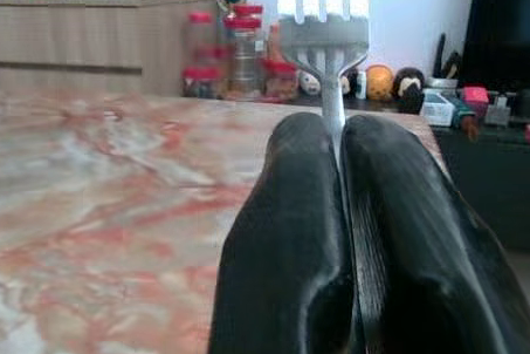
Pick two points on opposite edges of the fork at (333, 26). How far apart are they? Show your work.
Actual span ≈ 2.1 cm
Opposite edges: (281, 28), (367, 25)
Apparent span = √((367 − 281)² + (28 − 25)²) = 86 px
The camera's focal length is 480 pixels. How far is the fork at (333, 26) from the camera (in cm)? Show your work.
Depth = focal length × actual span ÷ apparent span = 480 × 2.1 ÷ 86 = 11.7 cm
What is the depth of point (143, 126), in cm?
70.3
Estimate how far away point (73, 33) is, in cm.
115.9
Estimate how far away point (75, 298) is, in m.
0.326
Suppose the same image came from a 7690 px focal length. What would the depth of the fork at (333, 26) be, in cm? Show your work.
Depth = focal length × actual span ÷ apparent span = 7690 × 2.1 ÷ 86 = 187.8 cm
